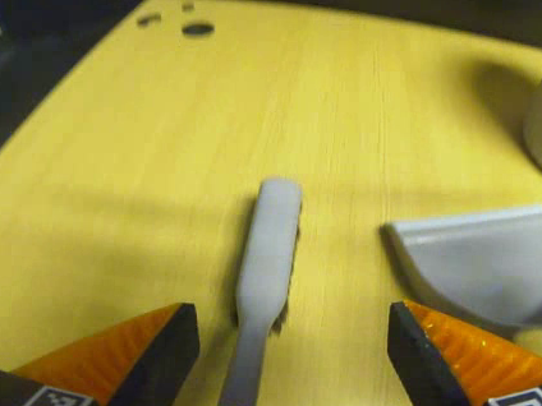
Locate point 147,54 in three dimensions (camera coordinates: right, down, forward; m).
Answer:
(-0.192, -0.248, 0.561)

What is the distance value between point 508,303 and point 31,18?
2.734 feet

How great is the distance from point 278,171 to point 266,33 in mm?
326

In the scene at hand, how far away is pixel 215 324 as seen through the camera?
0.320 meters

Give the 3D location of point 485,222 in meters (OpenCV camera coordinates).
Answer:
(0.210, 0.030, 0.368)

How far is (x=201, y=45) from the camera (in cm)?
57.9

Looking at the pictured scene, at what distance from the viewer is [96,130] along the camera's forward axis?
0.455m

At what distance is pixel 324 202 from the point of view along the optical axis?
401mm

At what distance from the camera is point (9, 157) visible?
0.419m

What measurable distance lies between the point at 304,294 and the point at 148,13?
0.623 m

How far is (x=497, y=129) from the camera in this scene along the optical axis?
47.3 cm

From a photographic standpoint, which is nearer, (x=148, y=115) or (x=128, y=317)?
(x=128, y=317)

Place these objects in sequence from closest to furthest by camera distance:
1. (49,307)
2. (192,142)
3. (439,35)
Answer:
1. (49,307)
2. (192,142)
3. (439,35)

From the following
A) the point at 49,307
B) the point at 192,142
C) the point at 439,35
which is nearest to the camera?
the point at 49,307

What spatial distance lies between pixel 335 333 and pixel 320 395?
0.199 feet

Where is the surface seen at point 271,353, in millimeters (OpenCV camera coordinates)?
(-1, 138, 311)

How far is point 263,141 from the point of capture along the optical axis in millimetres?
450

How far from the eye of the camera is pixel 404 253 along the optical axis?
13.77 inches

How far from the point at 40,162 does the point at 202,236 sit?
0.731 feet

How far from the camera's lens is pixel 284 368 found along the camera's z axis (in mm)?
301

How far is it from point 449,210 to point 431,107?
0.184 meters

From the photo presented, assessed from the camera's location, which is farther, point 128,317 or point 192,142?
point 192,142

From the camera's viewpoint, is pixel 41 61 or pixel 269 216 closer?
pixel 269 216
